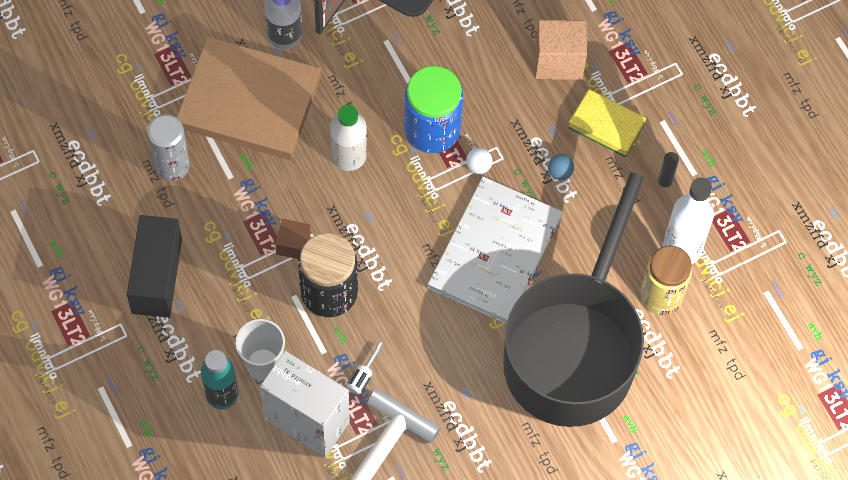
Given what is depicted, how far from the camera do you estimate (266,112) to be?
3717 mm

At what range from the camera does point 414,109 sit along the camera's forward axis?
11.852 ft

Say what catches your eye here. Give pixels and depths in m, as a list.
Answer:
- box (561, 49): 3.697 m
- pot (576, 338): 3.613 m

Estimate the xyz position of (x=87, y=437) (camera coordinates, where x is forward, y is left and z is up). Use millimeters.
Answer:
(3546, 490, -288)

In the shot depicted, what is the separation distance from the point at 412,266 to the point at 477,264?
9.9 cm

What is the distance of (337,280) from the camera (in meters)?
3.498

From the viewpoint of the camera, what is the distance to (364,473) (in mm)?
3507

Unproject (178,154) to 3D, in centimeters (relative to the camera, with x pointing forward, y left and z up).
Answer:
(361.9, 36.5, 12.7)

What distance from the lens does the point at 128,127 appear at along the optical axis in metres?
3.733

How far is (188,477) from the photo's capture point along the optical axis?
138.81 inches

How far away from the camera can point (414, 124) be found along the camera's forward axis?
364.9cm

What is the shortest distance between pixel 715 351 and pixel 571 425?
0.248 m

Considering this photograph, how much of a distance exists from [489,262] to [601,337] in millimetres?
201

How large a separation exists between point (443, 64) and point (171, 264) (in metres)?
0.551

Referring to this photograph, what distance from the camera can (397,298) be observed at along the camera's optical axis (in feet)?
11.930
